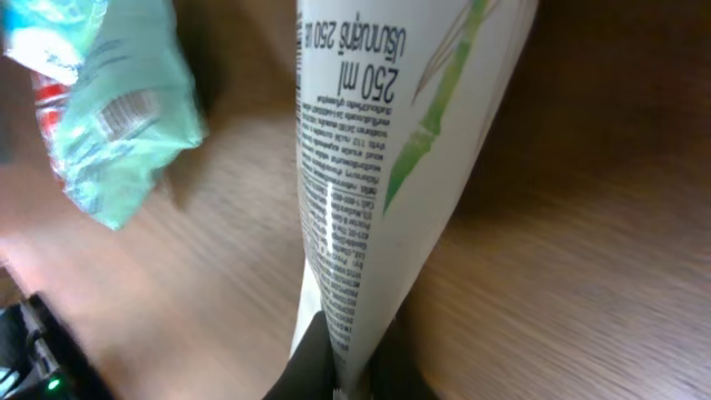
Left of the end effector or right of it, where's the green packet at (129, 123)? left
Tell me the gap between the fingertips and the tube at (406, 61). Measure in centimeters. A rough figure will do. 7 cm
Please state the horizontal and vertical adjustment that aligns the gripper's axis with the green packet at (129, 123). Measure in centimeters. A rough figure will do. left: 9 cm, then up: 4 cm
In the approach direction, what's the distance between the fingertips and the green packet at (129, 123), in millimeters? 72 mm
